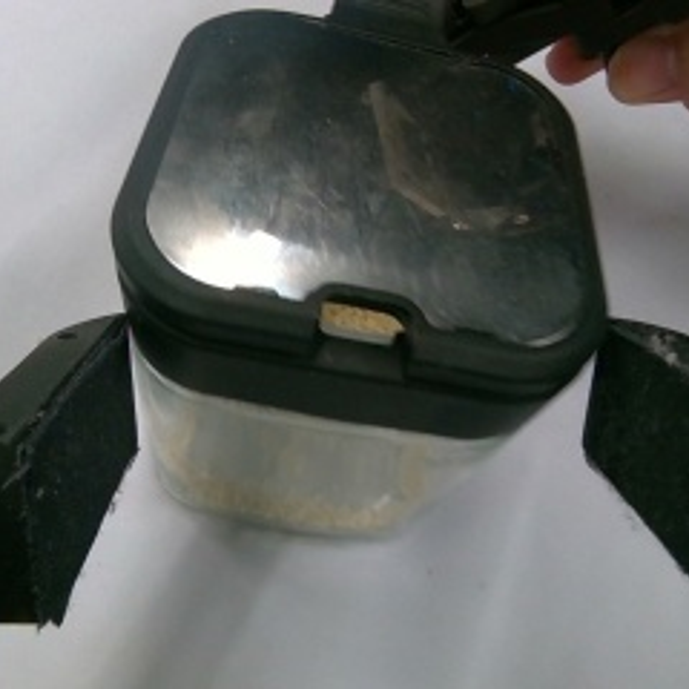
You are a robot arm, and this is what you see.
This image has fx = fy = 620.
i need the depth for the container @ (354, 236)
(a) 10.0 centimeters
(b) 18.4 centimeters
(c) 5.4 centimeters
a
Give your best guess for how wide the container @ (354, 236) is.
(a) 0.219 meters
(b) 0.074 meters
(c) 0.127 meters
b
